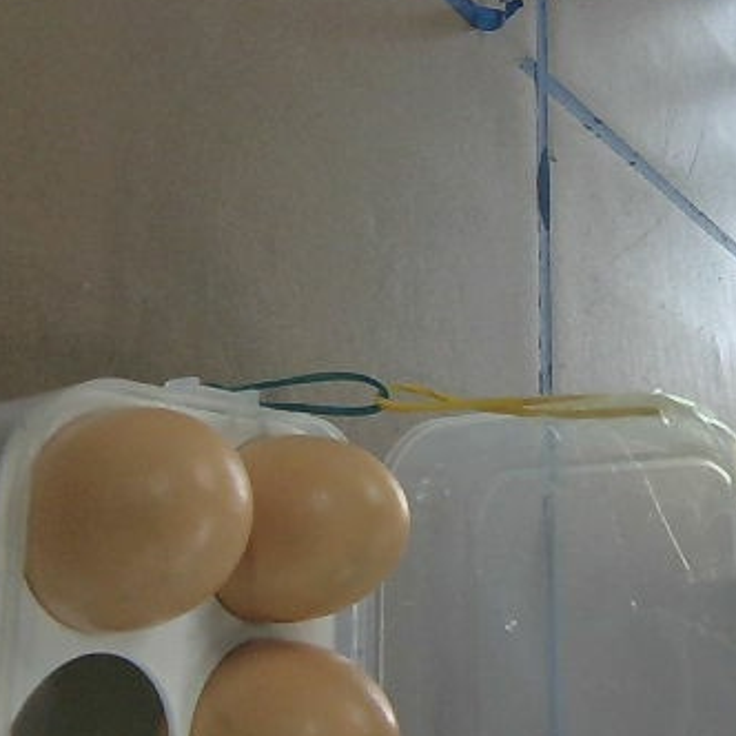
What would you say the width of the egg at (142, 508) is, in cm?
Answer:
4.1
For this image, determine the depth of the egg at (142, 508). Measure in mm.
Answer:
189
